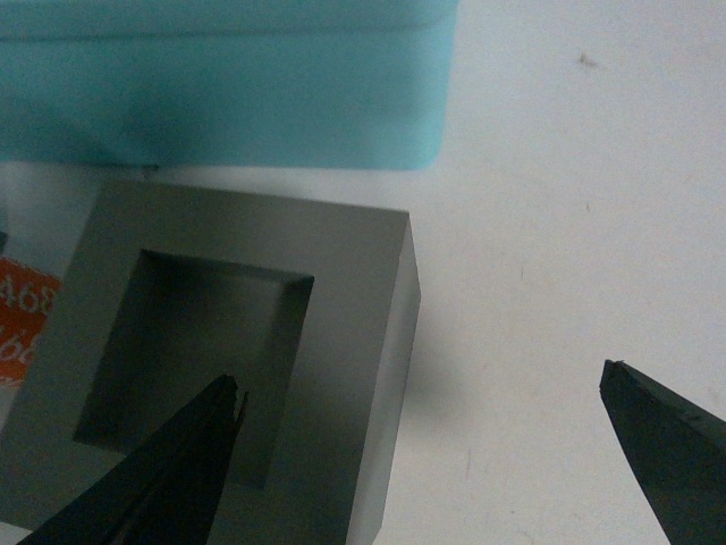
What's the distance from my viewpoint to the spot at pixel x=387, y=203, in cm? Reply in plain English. It's 21.0 cm away.
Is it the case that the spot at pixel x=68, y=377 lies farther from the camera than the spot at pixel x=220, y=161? no
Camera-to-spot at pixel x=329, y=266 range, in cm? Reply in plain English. Roughly 11.4 cm from the viewpoint.
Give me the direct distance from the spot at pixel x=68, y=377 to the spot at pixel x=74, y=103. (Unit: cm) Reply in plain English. ~12.0 cm
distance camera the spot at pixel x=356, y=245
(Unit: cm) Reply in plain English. Around 11.5 cm.
